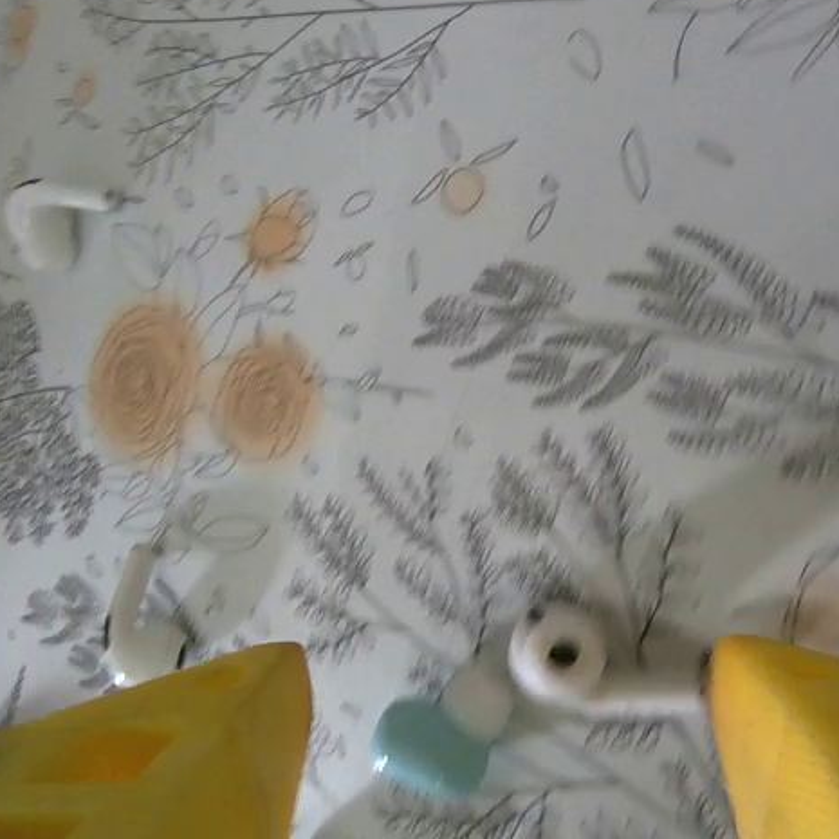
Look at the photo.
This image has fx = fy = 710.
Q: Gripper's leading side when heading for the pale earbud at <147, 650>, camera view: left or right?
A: left
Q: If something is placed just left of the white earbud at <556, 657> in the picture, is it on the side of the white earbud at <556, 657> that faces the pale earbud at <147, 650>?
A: yes
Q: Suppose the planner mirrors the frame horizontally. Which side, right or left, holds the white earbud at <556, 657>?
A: left
